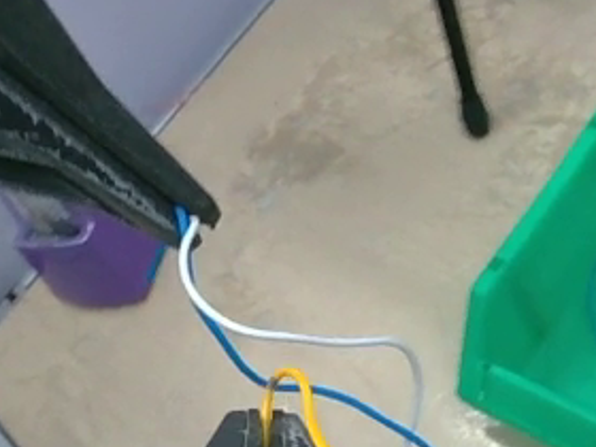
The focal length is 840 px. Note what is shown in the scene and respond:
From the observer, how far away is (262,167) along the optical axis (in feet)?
2.119

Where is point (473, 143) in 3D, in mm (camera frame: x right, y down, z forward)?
(115, -51, 563)

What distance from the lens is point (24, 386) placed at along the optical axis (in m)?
0.632

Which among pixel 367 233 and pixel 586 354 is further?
pixel 367 233

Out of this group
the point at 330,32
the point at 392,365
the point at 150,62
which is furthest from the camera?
the point at 150,62

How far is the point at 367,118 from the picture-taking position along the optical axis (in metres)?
0.624

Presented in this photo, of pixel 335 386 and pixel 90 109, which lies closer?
pixel 90 109

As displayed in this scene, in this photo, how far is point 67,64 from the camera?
176mm

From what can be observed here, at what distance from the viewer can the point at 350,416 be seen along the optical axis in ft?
1.597

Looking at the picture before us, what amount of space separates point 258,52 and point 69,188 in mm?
549

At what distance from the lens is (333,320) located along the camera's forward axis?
532 mm

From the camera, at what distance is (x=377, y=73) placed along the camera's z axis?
25.42 inches

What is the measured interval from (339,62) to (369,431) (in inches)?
12.38

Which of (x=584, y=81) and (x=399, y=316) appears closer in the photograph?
(x=399, y=316)

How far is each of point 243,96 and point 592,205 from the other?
0.343 metres

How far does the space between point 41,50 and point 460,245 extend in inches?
15.11

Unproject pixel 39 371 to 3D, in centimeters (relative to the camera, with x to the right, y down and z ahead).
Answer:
(-20.0, 11.4, 63.3)

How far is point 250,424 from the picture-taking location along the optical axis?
129mm

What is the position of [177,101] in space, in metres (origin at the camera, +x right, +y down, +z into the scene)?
(-0.108, -0.107, 0.764)

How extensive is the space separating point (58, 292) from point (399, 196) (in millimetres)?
277

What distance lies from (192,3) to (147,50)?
60 millimetres

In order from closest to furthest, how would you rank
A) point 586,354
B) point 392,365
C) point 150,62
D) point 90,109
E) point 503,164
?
point 90,109, point 586,354, point 392,365, point 503,164, point 150,62

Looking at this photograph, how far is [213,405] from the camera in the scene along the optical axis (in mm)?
537
